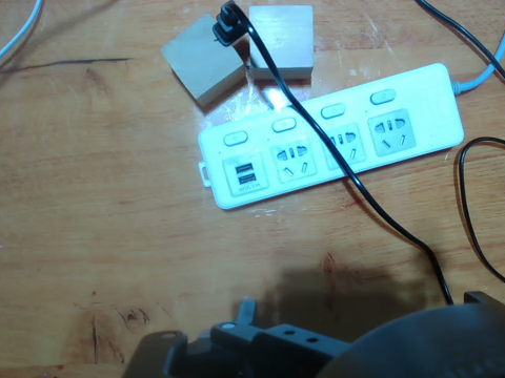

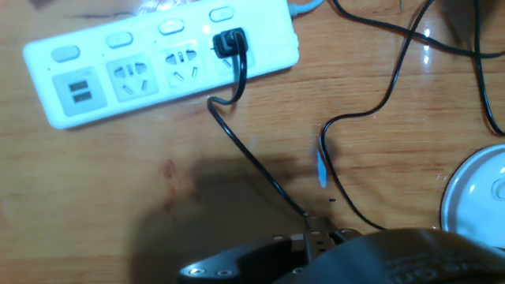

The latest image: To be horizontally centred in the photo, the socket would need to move right.
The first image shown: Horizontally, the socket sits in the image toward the right.
